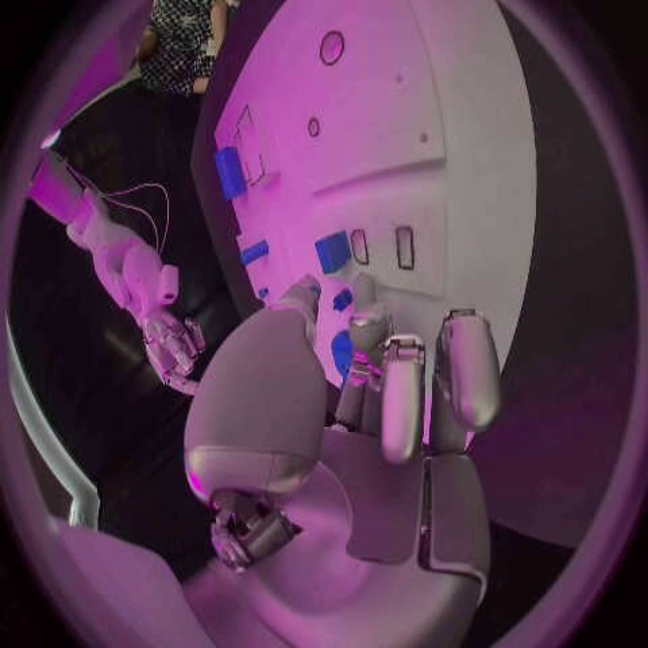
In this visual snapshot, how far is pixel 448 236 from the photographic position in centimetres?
8.8

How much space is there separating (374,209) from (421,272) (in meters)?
0.046

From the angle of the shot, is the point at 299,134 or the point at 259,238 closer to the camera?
the point at 299,134

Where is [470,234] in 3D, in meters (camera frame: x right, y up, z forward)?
(0.080, 0.041, 0.078)

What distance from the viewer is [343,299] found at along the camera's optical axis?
17.1 centimetres

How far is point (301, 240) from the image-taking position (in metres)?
0.181

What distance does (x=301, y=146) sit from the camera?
12.3 centimetres

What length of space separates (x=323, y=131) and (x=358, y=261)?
0.278 feet

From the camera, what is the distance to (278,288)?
25.9 centimetres

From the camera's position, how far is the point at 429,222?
91mm

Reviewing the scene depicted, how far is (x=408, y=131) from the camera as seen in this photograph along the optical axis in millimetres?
72

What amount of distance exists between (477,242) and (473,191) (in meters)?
0.023

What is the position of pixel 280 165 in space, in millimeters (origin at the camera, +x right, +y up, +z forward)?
(-45, 127, 153)

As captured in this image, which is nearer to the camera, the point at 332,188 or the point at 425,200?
the point at 425,200

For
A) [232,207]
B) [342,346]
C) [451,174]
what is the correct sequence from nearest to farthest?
[451,174], [342,346], [232,207]

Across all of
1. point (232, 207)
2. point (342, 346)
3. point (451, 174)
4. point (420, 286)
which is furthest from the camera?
point (232, 207)

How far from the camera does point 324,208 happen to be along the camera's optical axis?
142 millimetres

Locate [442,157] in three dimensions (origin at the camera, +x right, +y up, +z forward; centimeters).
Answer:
(6.0, 6.9, 6.8)

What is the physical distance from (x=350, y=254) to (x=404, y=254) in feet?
0.151

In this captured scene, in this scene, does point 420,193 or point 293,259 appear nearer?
point 420,193

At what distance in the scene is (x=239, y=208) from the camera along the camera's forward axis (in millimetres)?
260

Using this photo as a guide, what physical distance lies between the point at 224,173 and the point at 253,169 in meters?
0.072

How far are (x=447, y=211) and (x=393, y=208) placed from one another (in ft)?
0.112
